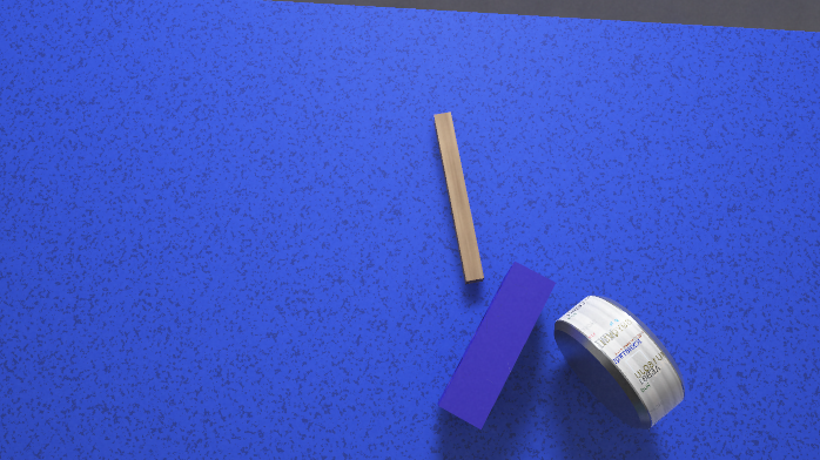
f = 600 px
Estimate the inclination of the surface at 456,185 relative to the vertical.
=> 90 degrees
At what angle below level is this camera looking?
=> 75 degrees
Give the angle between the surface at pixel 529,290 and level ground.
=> 0 degrees
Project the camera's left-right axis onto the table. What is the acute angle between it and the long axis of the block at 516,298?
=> 61 degrees
